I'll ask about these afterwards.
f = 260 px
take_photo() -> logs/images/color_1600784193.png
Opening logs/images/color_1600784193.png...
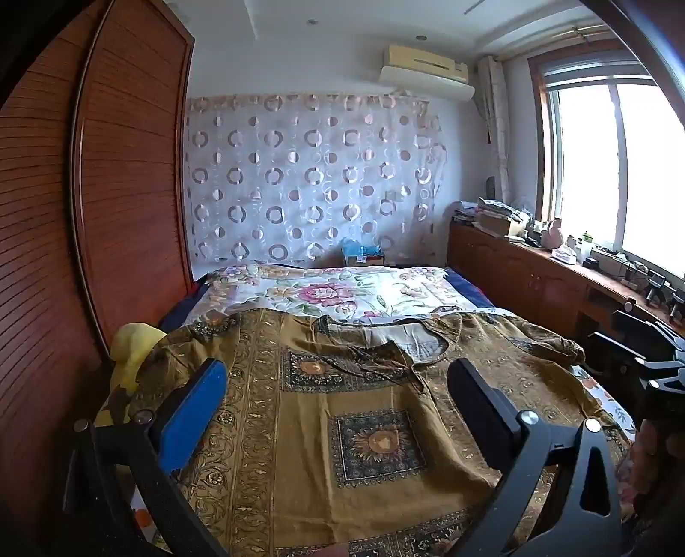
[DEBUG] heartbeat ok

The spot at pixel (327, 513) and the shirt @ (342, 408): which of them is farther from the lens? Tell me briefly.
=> The shirt @ (342, 408) is further.
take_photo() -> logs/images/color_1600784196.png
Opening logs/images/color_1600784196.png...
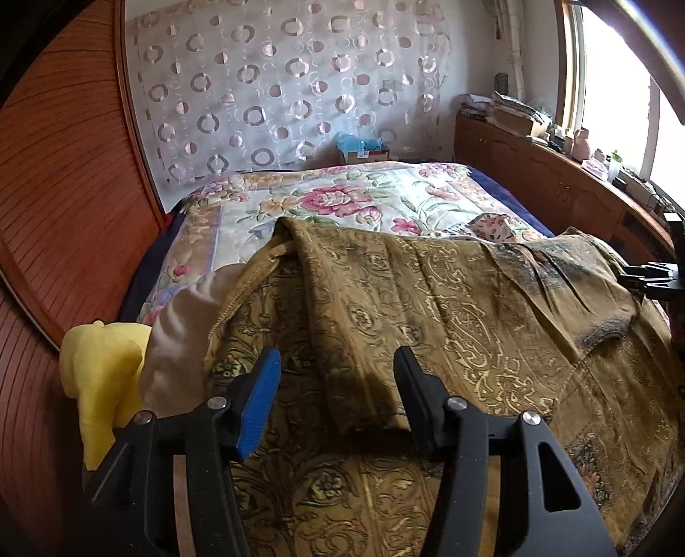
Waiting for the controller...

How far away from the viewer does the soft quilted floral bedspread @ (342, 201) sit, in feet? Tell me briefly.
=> Its depth is about 3 ft.
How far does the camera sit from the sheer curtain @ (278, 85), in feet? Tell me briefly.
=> Around 4 ft.
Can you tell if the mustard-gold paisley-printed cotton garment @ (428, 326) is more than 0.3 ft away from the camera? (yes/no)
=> Yes
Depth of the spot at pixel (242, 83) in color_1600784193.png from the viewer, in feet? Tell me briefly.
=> Its depth is about 5 ft.
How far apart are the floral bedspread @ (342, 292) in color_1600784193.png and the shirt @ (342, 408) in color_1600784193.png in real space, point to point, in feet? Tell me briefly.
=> Estimated: 3 ft.
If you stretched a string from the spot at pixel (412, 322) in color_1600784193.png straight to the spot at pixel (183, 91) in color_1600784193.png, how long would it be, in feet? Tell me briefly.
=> 5 ft or so.
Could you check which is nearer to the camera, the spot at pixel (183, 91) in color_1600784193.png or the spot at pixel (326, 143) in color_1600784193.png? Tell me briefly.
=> The nearer one is the spot at pixel (183, 91) in color_1600784193.png.
